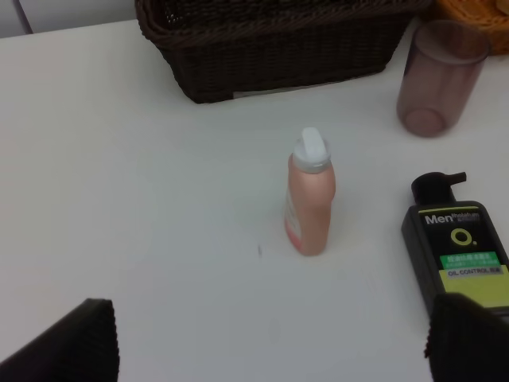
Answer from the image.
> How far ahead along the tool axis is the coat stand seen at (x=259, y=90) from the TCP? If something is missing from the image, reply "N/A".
N/A
> Can the camera see the pink bottle right now? Write 1 for yes and 0 for no.
1
> Find the cup. Give the pixel, then the depth in inches. If something is missing from the image, reply "N/A".
(x=437, y=79), 17.1 inches
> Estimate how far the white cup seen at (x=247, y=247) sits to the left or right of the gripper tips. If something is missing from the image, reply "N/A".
N/A
